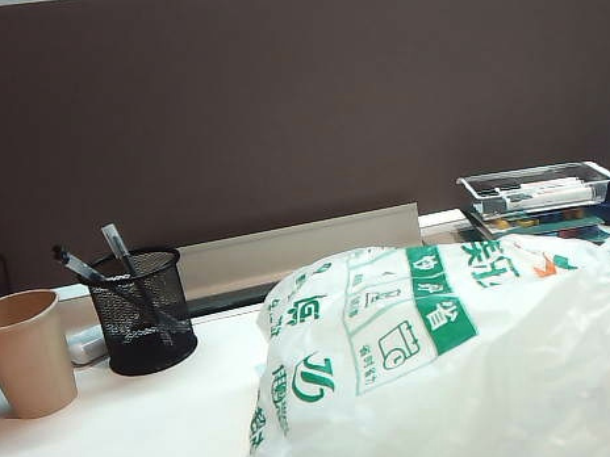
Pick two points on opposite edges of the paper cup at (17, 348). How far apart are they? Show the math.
Real size: about 10.9 cm
Opposite edges: (6, 295), (31, 416)
Apparent size = sqrt((31 - 6)^2 + (416 - 295)^2) = 124 px
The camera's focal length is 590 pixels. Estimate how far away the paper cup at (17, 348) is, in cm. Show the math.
Depth = focal length * real size / apparent size = 590 * 10.9 / 124 = 51.9 cm
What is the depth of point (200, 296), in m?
0.731
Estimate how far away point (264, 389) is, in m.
0.336
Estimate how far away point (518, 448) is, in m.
0.271
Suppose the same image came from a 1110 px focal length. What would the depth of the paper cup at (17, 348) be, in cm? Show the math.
Depth = focal length * real size / apparent size = 1110 * 10.9 / 124 = 97.6 cm
